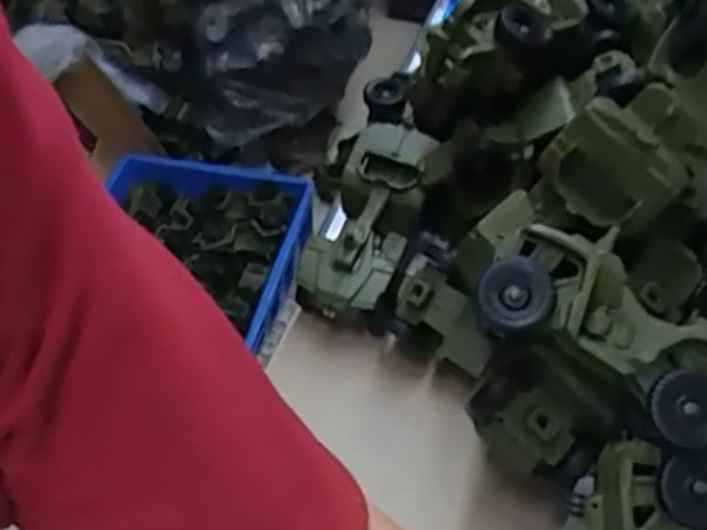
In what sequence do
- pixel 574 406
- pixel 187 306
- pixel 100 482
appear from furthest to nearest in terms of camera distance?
pixel 574 406 → pixel 187 306 → pixel 100 482

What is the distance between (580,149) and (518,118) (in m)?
0.142

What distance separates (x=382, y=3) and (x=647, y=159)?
209.3 cm

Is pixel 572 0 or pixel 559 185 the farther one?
pixel 572 0

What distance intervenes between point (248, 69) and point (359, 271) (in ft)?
3.600

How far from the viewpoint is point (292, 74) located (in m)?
1.690

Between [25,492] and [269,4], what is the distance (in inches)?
61.44

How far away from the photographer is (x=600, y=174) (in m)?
0.507

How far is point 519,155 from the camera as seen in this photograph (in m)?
0.641

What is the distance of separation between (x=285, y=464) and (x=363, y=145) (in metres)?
0.524

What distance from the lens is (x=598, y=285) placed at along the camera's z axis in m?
0.482

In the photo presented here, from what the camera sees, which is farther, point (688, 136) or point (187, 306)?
point (688, 136)

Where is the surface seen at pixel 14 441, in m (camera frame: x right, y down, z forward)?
(-0.080, 0.042, 0.187)

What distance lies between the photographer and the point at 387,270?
659mm

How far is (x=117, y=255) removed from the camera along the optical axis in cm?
20.7

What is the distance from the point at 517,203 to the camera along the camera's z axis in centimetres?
59.9

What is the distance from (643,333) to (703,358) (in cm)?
4.0

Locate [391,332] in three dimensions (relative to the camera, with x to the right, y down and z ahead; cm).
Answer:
(3.0, 5.5, 65.0)

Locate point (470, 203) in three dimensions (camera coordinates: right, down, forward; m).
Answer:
(0.097, -0.051, 0.678)

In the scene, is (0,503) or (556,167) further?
(556,167)

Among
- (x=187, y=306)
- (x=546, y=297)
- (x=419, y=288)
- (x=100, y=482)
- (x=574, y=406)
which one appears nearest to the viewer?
(x=100, y=482)

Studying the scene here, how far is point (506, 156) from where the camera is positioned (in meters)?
0.641

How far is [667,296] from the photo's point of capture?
0.540m
